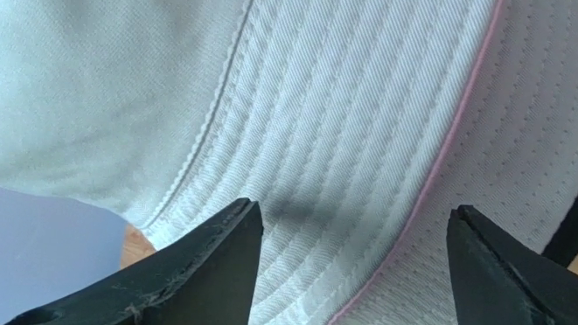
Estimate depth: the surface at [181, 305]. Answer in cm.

9.3 centimetres.

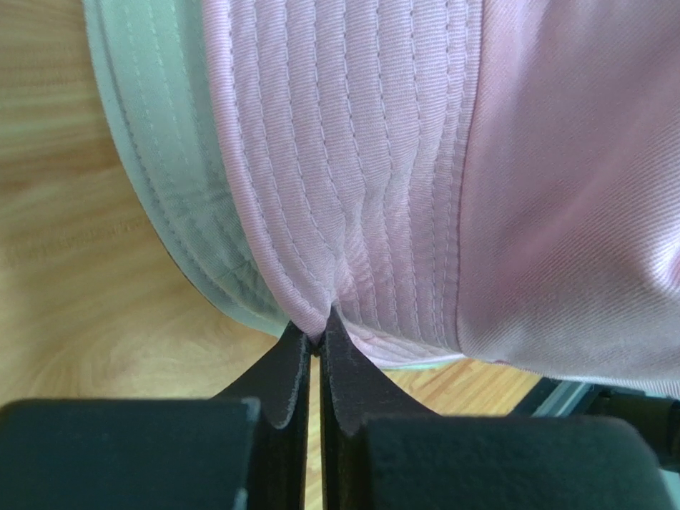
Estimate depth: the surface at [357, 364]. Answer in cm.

9.8 centimetres.

